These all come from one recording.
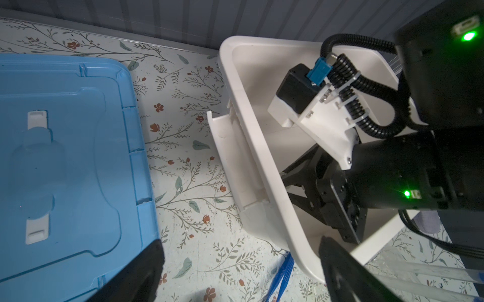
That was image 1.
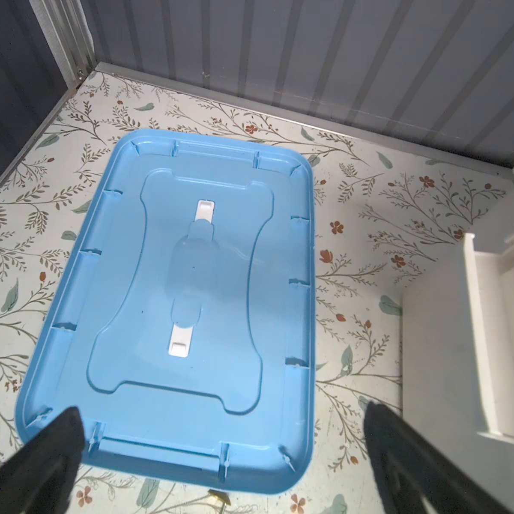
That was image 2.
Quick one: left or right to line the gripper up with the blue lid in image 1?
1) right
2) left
2) left
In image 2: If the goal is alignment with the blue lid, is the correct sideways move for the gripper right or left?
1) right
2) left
2) left
